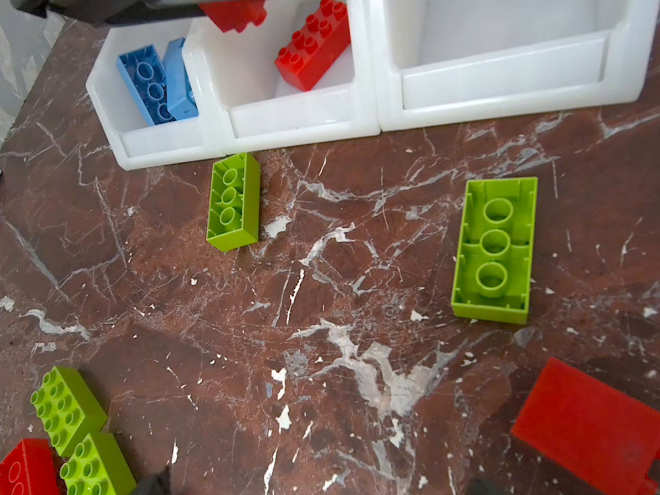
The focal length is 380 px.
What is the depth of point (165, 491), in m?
0.093
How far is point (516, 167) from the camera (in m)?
0.208
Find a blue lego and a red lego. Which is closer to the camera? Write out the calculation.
Blue lego: at (179, 92), depth ≈ 29.7 cm
Red lego: at (593, 429), depth ≈ 13.3 cm
Compare the depths: 13.3 < 29.7
Answer: red lego
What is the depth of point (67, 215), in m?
0.410
